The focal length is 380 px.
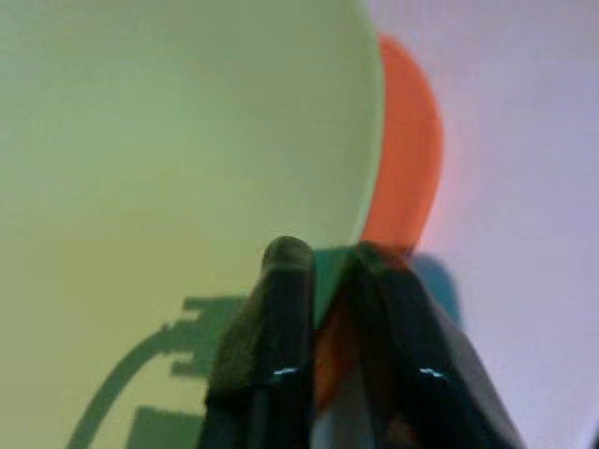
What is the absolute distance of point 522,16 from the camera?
0.136 meters

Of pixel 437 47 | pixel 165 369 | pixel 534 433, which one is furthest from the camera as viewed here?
pixel 437 47

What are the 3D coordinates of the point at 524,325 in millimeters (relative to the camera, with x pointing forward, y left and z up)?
(93, -55, -25)

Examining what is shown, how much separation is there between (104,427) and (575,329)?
0.123 m

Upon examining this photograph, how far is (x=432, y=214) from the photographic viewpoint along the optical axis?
111mm

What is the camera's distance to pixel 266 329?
6.4 centimetres

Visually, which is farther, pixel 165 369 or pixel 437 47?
pixel 437 47

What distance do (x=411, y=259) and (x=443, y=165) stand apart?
0.032m

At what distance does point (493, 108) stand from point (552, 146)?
22 mm

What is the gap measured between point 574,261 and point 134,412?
0.123 meters

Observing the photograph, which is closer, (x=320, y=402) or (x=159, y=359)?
(x=320, y=402)

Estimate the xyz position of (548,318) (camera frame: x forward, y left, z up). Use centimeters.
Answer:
(9.2, -6.0, -2.3)

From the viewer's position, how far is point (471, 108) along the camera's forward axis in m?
0.124

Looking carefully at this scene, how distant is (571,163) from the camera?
0.106 metres

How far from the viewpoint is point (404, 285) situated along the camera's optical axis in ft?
0.242

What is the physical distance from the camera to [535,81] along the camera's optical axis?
12.1 centimetres

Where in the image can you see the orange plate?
[407, 151]

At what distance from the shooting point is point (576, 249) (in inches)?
3.79
